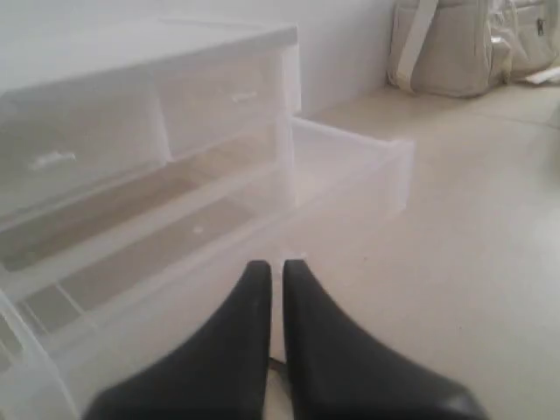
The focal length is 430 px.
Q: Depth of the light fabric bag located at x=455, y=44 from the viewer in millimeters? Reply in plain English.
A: The light fabric bag located at x=455, y=44 sits 841 mm from the camera.
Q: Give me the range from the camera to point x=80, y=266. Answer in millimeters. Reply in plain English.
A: From the lens, point x=80, y=266 is about 479 mm away.
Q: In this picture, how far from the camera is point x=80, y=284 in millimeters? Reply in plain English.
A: Point x=80, y=284 appears at a camera distance of 463 mm.
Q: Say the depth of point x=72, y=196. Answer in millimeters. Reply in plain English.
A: By my estimate, point x=72, y=196 is 335 mm from the camera.
